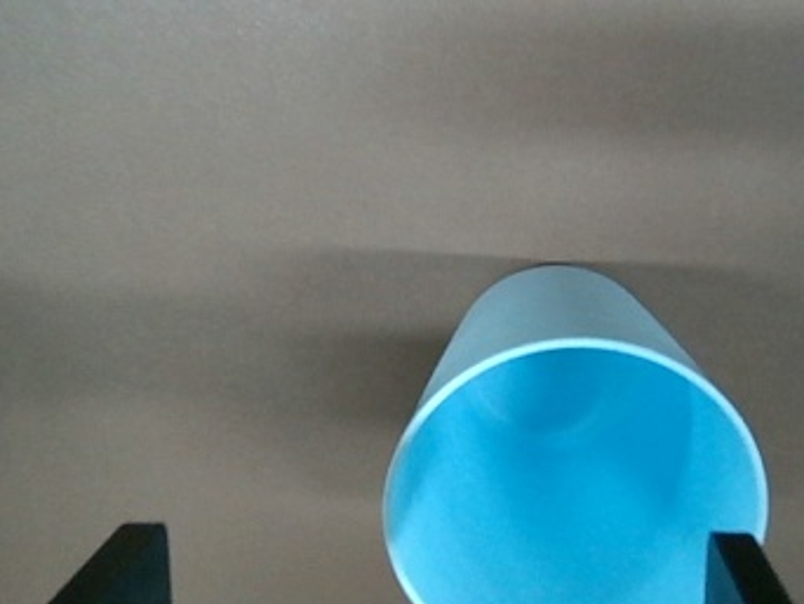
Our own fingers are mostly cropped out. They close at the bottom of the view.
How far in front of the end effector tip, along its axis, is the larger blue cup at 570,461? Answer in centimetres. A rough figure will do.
9 centimetres

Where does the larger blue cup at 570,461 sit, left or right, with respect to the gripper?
right

